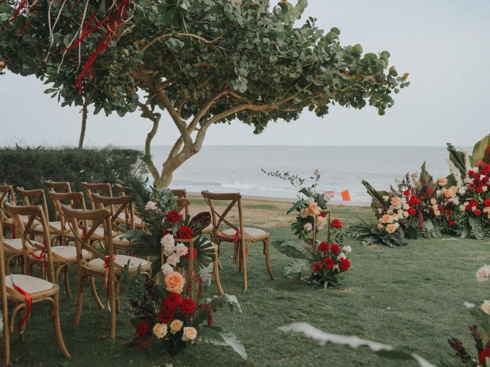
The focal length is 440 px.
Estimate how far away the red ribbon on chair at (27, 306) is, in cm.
246.1
